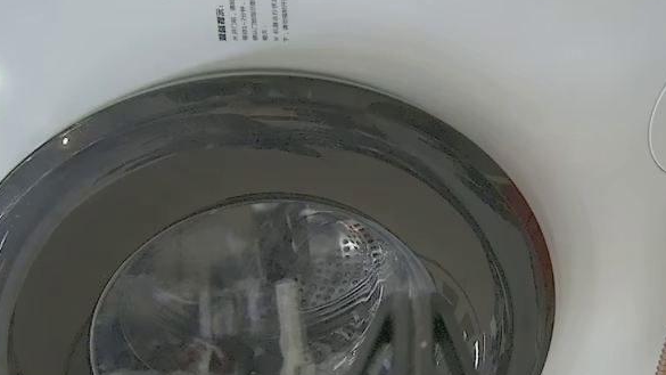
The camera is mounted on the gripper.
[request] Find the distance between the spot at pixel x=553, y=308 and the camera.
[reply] 0.479 m
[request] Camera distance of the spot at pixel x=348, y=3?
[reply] 0.429 m
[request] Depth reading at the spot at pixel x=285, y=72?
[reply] 0.421 m
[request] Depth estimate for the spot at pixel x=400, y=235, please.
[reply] 0.442 m
